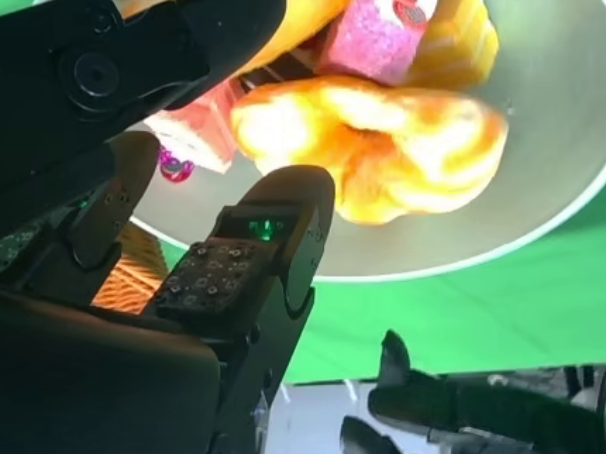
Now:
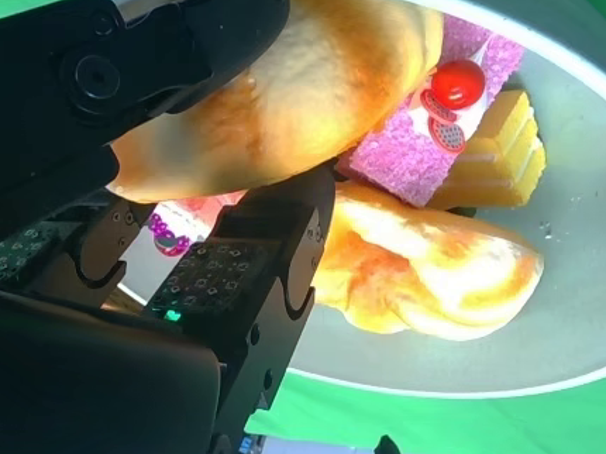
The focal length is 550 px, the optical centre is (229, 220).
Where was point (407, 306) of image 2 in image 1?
[396, 186]
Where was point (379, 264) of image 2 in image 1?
[365, 154]
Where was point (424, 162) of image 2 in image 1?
[394, 45]
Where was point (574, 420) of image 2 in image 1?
[556, 307]
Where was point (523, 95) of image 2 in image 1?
out of view
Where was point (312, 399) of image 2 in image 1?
[314, 336]
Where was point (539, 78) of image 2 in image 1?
out of view
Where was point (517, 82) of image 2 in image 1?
out of view
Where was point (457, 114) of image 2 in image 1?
out of view
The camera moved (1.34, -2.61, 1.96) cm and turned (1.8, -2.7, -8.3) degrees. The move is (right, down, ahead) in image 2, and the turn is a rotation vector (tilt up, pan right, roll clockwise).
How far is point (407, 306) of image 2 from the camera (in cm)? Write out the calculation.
Same point in image 1: (396, 186)
Lens distortion: small
Corrected for the turn = (396, 186) rotated by (-1.8, 2.7, 8.3) degrees = (426, 230)
Disparity in y = 230 − 306 = -76 px
Pixels from centre = 230 − 220 = 10 px
Depth = (focal length × move down − pixels from centre × move ahead) ÷ disparity = (550 × (-2.61) − 10 × 1.96) ÷ (-76) = (-1435.5 − 19.6) ÷ (-76) = -1455.1 ÷ (-76) = 19.1 cm
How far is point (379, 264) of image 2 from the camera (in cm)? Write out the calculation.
Same point in image 1: (365, 154)
Lens distortion: small
Corrected for the turn = (365, 154) rotated by (-1.8, 2.7, 8.3) degrees = (399, 193)
Disparity in y = 193 − 264 = -71 px
Pixels from centre = 193 − 220 = -27 px
Depth = (focal length × move down − pixels from centre × move ahead) ÷ disparity = (550 × (-2.61) − (-27) × 1.96) ÷ (-71) = (-1435.5 − (-52.92)) ÷ (-71) = -1382.58 ÷ (-71) = 19.5 cm
